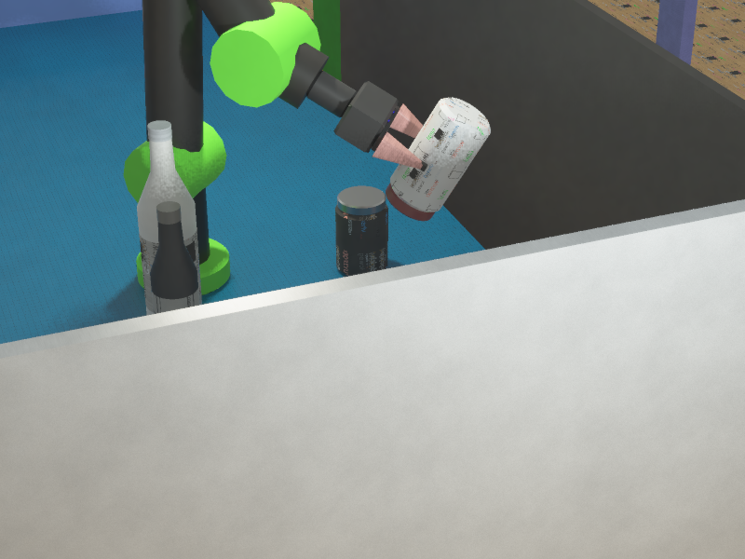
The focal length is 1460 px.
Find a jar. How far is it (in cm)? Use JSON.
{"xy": [442, 156], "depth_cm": 182.6}
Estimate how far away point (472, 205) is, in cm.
281.1
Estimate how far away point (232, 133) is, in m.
2.570
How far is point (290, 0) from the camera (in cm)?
584.2
